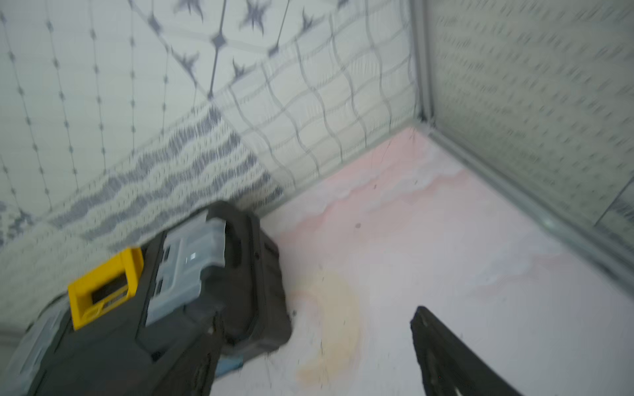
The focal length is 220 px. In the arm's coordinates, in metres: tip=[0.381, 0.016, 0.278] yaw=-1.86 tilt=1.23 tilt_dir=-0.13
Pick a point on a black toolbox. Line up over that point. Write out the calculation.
Black toolbox: pixel (171, 309)
Where the gripper would land: (406, 380)
Error right in the picture ≈ -0.225 m
Error up in the picture ≈ 0.054 m
Picture right, in the arm's axes = (cos(yaw), sin(yaw)) = (cos(-1.86), sin(-1.86)) = (-0.285, -0.958)
Picture up, in the arm's axes = (-sin(yaw), cos(yaw)) = (0.958, -0.285)
Move = error right × picture right + error up × picture up = -0.225 × (-0.285, -0.958) + 0.054 × (0.958, -0.285) = (0.116, 0.200) m
Target = tip + move = (0.381, 0.016) + (0.116, 0.200) = (0.497, 0.216) m
Length of the move = √(0.116² + 0.200²) = 0.231 m
Lined up before moving (within 0.02 m)? 0.231 ≥ 0.02, so no
